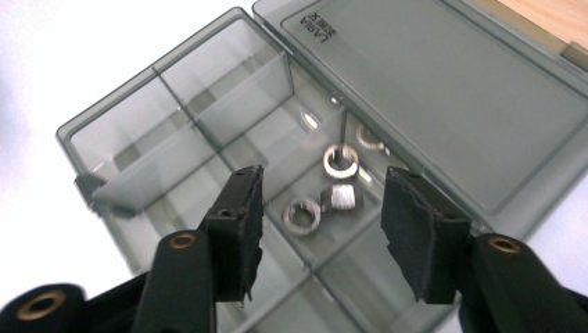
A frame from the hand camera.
**Question:** Please tell me the depth of the point at [380, 240] as seen from the camera.
1) 0.093 meters
2) 0.166 meters
**Answer:** 2

**Question:** what depth is the point at [272, 117] at
1) 0.919 meters
2) 0.429 meters
3) 0.094 meters
4) 0.201 meters
**Answer:** 4

**Question:** Please estimate how far the point at [272, 117] lies from the point at [175, 136].
1) 0.066 meters
2) 0.105 meters
**Answer:** 1

**Question:** Which of these two is further from the camera: the point at [447, 221], the point at [75, 17]?
1) the point at [75, 17]
2) the point at [447, 221]
**Answer:** 1

